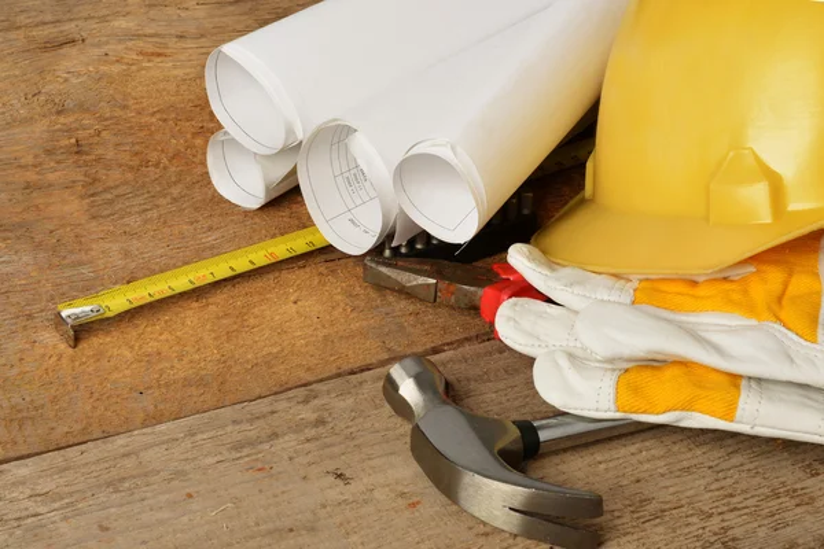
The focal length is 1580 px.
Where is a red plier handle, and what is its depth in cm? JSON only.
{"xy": [506, 291], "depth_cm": 70.8}
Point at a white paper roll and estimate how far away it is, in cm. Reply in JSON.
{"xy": [249, 172], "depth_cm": 79.0}
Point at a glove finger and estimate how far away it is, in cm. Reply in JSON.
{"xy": [567, 280], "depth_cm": 69.8}
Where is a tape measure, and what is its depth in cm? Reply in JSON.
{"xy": [181, 279], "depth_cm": 72.7}
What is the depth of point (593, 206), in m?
0.743
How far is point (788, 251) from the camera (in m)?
0.681
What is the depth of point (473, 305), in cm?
72.1
